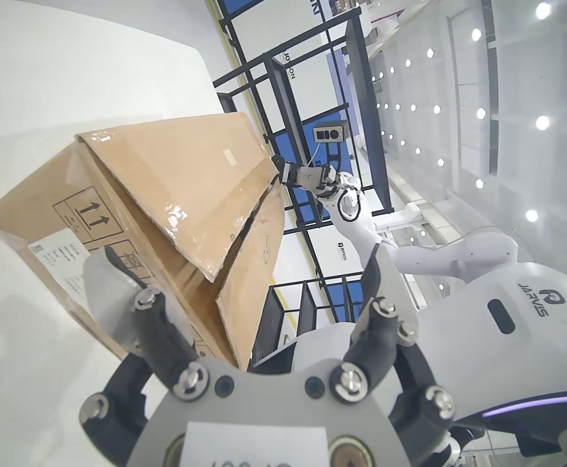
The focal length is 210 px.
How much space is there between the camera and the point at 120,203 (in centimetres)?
11.7

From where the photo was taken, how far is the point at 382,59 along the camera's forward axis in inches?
185.98

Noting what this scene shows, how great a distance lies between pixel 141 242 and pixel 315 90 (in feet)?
10.277

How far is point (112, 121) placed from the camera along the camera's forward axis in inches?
11.80

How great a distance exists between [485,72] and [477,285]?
4794 mm

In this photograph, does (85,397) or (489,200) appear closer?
(85,397)

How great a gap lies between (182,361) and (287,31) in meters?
3.359

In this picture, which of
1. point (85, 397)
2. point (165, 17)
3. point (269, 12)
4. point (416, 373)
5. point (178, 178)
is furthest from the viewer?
point (269, 12)

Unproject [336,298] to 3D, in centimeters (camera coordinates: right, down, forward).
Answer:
(112.8, 104.7, 362.1)

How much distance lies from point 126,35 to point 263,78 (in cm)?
93.0

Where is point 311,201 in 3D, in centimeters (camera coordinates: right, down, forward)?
(20.2, -17.9, 105.8)

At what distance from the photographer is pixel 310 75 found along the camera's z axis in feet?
8.191

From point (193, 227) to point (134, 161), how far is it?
0.054m

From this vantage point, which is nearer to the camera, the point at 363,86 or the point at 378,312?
the point at 378,312

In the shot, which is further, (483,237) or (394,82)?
(394,82)

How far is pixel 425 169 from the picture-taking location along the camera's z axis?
5201 mm

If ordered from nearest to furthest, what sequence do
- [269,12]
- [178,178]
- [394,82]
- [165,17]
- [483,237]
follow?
[178,178], [483,237], [165,17], [269,12], [394,82]

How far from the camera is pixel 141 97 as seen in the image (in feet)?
1.164

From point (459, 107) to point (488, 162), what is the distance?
115.4 cm

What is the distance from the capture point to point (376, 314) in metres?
0.076

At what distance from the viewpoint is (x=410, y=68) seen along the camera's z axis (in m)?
4.394

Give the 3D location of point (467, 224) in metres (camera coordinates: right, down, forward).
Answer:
(4.235, -0.279, 4.348)

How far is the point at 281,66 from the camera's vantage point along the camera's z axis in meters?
0.978
